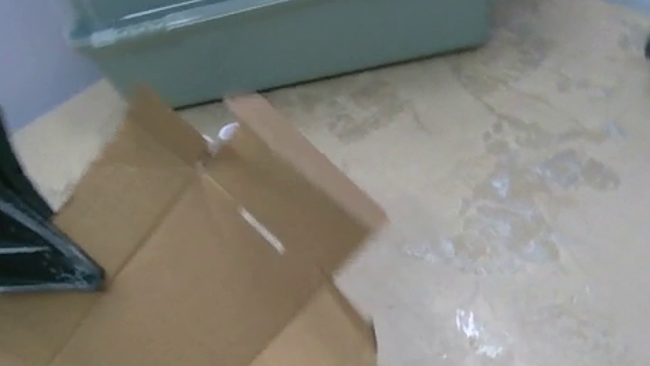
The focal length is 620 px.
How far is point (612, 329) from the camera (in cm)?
39.6
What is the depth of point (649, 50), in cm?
50.2
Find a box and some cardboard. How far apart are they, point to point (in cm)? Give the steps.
Box: pixel (213, 12), depth ≈ 56.9 cm
Cardboard: pixel (191, 224), depth ≈ 32.8 cm
Offset across the image ≈ 22.3 cm
Depth offset = 56.9 - 32.8 = 24.1 cm
Straight-line distance = √(offset across the image² + depth offset²) = √(22.3² + 24.1²) = 32.8 cm
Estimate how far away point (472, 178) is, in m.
0.508
